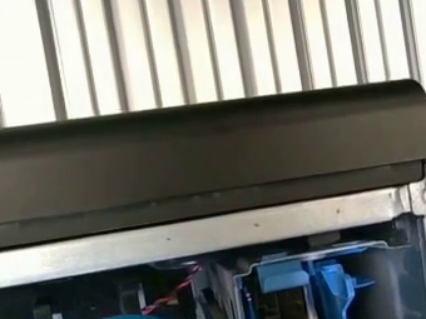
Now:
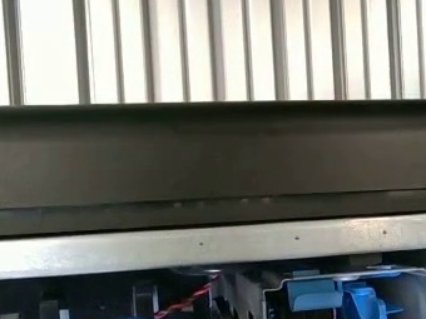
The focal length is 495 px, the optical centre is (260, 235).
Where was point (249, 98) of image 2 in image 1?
[218, 94]
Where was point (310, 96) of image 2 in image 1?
[276, 87]
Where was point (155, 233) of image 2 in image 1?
[126, 233]
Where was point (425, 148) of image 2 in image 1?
[368, 129]
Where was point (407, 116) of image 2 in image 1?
[352, 102]
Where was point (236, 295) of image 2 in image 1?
[219, 285]
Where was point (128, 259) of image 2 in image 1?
[103, 260]
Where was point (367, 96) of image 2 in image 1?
[333, 81]
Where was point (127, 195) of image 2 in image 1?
[95, 202]
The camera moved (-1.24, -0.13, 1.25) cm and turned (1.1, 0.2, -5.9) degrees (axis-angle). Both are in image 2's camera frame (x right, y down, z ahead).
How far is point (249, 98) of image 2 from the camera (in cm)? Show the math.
Same point in image 1: (218, 94)
Lens distortion: small
With the camera's turn undone = (218, 94) rotated by (-1.1, -0.2, 5.9) degrees = (231, 101)
Disparity in x = 231 - 249 = -18 px
Pixels from centre = 231 - 260 = -29 px
Depth = (focal length · move right - pixels from centre · move ahead) / disparity = (495 · (-1.24) - (-29) · 1.25) / (-18) = (-613.8 - (-36.25)) / (-18) = -577.55 / (-18) = 32.1 cm
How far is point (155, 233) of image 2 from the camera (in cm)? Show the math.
Same point in image 1: (126, 233)
Lens distortion: small
With the camera's turn undone = (126, 233) rotated by (-1.1, -0.2, 5.9) degrees = (125, 229)
Disparity in x = 125 - 155 = -30 px
Pixels from centre = 125 - 260 = -135 px
Depth = (focal length · move right - pixels from centre · move ahead) / disparity = (495 · (-1.24) - (-135) · 1.25) / (-30) = (-613.8 - (-168.75)) / (-30) = -445.05 / (-30) = 14.8 cm
